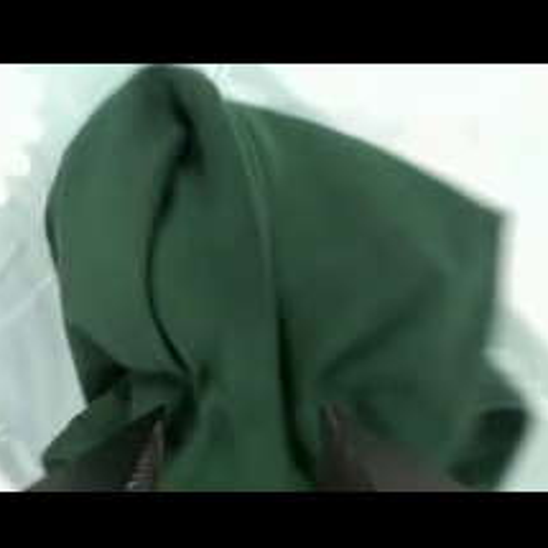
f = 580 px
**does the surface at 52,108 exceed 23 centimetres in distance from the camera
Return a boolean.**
True

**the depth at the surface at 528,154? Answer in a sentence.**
The camera is 26.0 centimetres from the surface at 528,154.

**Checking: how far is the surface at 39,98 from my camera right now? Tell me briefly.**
Depth: 30.3 centimetres.

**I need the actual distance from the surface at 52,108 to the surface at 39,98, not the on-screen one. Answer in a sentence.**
I'd say 0.8 centimetres.

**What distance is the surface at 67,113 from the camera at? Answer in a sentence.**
It's roughly 30.2 centimetres from the lens.

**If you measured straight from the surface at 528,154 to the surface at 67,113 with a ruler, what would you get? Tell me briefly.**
roughly 22.1 centimetres

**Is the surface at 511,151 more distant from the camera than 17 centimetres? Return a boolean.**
True

